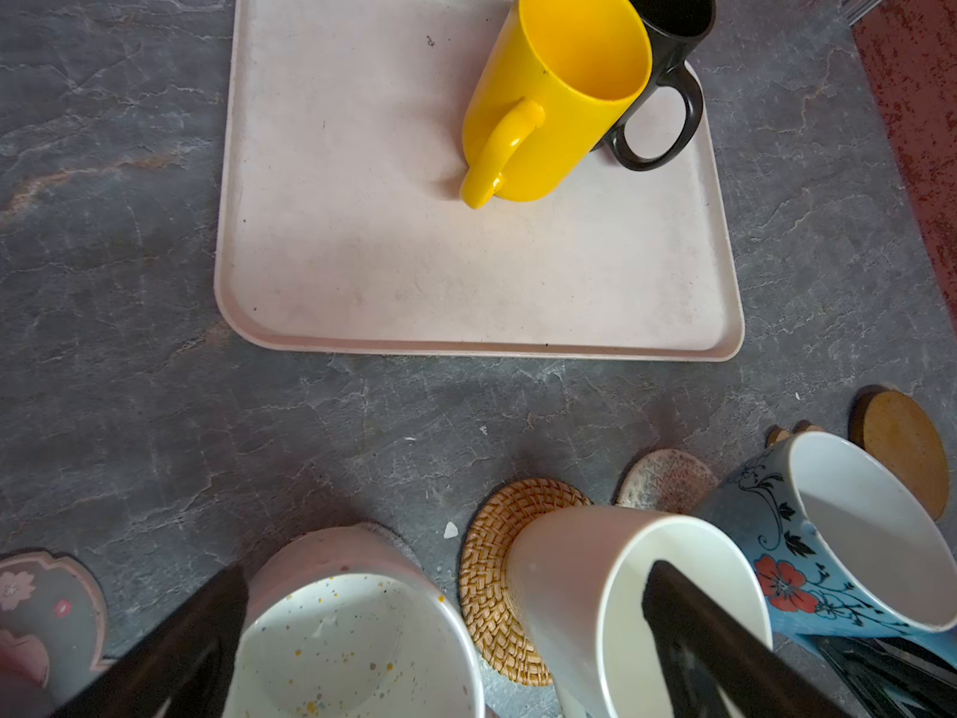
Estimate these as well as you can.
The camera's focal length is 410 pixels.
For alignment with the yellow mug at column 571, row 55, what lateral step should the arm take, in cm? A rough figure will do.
right 8 cm
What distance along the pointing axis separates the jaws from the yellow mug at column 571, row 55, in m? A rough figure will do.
0.24 m
